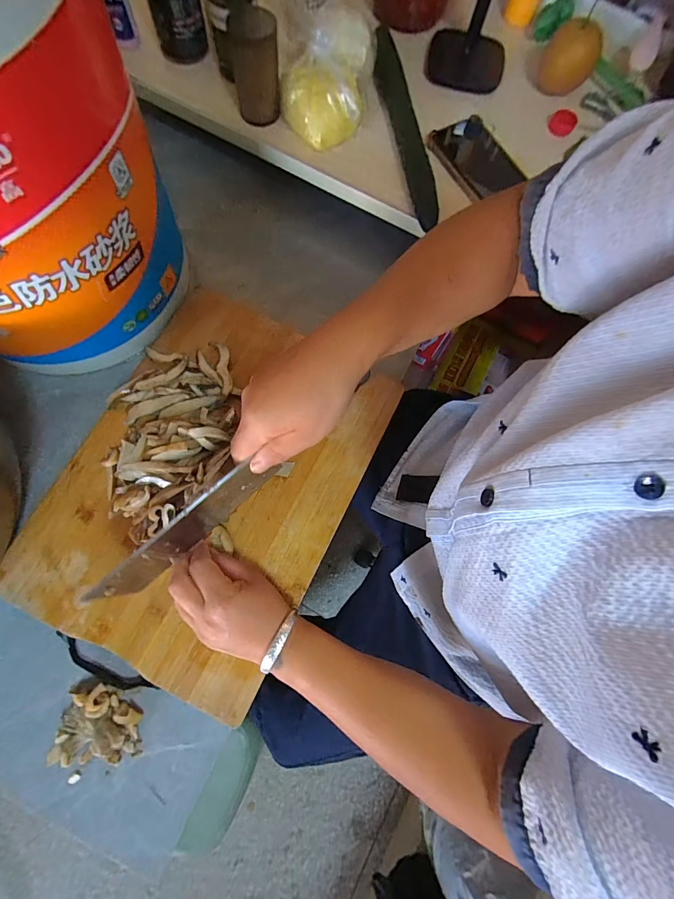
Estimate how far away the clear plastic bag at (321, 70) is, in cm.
41.3
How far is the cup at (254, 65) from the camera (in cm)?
41.1
